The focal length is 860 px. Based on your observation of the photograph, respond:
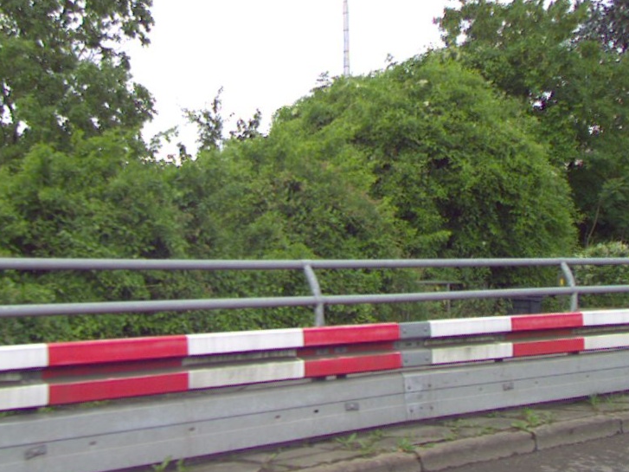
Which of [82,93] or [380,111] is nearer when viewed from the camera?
[380,111]

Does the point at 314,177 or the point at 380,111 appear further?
the point at 380,111

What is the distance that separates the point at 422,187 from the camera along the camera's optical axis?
15.3 m

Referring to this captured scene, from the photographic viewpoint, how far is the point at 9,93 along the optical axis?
2184cm

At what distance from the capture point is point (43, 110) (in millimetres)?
18326

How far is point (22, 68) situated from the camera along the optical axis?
18457 millimetres

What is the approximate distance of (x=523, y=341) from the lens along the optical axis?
23.3 feet

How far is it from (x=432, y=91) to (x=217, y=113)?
4222 millimetres

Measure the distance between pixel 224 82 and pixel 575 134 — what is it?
23129 millimetres

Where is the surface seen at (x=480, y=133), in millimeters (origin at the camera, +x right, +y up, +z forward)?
(2932, 1781, 16076)

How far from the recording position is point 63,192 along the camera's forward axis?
879 cm

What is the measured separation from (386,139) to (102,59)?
7042 mm

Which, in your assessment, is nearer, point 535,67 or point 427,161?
point 427,161

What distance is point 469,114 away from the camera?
16.3 metres

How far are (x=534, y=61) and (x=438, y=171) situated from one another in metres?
22.1

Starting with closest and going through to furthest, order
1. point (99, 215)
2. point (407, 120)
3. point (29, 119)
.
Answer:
point (99, 215) → point (407, 120) → point (29, 119)

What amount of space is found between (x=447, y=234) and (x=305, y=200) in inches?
199

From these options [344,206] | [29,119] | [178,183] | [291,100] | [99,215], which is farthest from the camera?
[291,100]

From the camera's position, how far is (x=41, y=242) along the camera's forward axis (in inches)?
329

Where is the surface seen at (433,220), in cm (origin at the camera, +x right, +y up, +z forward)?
(201, 26, 1546)

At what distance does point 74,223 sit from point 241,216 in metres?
3.96

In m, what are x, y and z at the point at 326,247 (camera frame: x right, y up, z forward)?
(0.12, -0.14, 11.13)

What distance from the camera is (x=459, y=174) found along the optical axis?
15.6 metres
